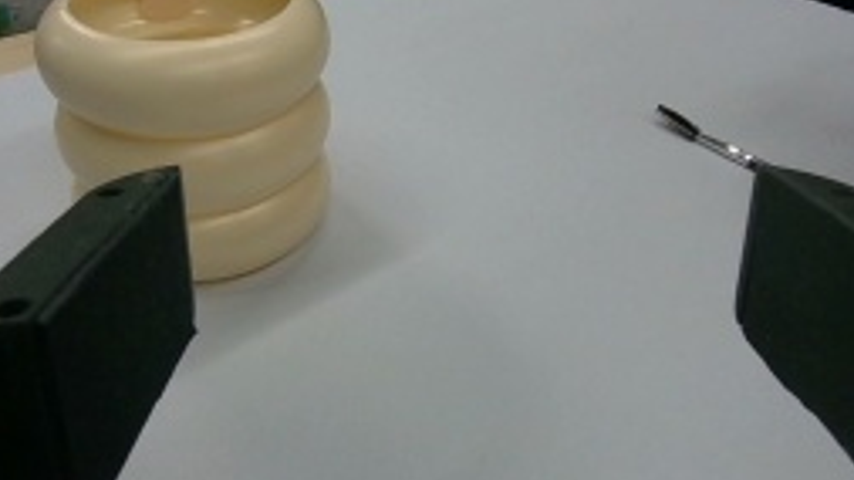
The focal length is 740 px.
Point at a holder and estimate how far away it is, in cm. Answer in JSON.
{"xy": [183, 103], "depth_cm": 23.2}
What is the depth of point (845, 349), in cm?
8.0
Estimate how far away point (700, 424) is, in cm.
24.1
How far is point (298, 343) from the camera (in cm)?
25.9
